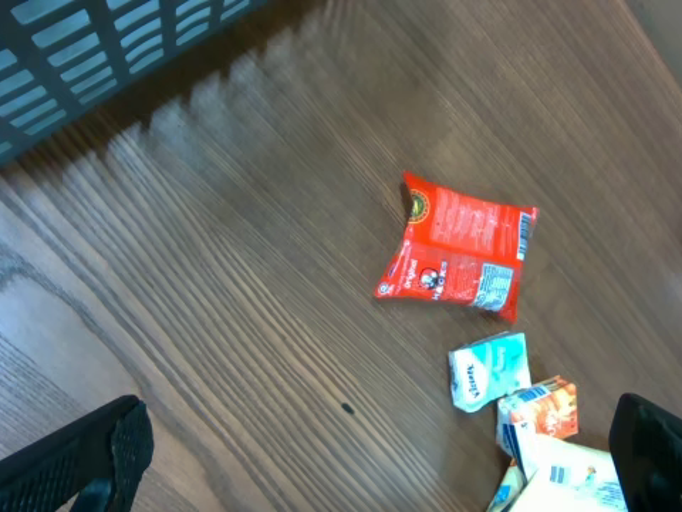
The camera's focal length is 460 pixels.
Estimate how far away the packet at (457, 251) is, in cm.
38.7
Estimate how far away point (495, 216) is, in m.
0.400
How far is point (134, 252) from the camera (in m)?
0.340
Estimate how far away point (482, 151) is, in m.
0.440
